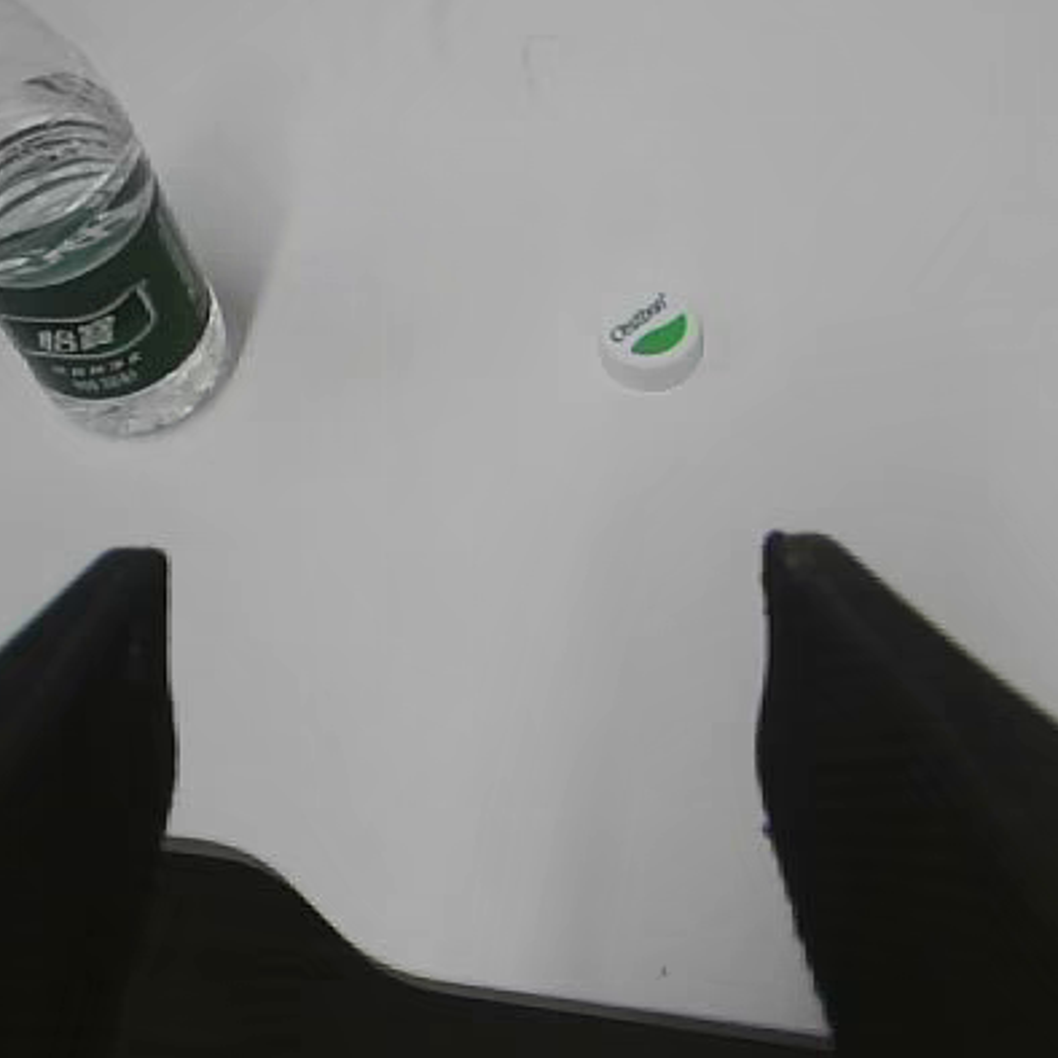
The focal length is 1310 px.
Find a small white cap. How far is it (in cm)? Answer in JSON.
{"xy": [653, 339], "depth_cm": 38.9}
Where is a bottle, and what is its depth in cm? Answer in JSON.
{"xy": [28, 167], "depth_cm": 32.4}
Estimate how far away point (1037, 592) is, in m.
0.35
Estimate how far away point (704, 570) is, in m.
0.36
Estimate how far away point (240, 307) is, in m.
0.43
